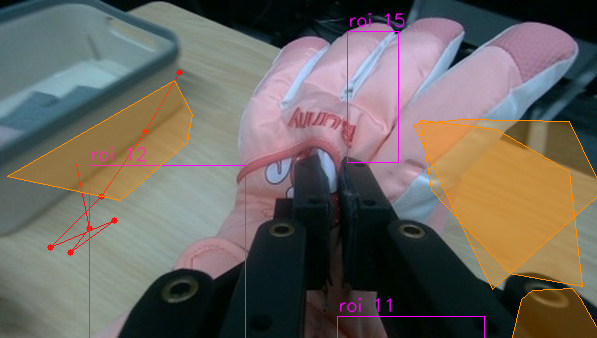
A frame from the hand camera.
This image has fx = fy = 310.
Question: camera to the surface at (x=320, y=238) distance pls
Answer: Somewhere near 79mm.

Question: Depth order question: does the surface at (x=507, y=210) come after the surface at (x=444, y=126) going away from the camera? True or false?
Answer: true

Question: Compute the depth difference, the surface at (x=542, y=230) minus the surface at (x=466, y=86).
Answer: The surface at (x=542, y=230) is farther by 239mm.

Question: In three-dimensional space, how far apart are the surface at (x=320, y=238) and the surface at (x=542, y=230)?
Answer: It's about 386mm.

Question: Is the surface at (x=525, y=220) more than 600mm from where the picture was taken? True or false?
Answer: false

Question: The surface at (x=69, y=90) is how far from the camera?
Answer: The camera is 396mm from the surface at (x=69, y=90).

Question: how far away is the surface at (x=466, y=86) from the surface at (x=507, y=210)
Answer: It's about 324mm.

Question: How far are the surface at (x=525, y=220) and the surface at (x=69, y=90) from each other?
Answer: My estimate is 587mm.

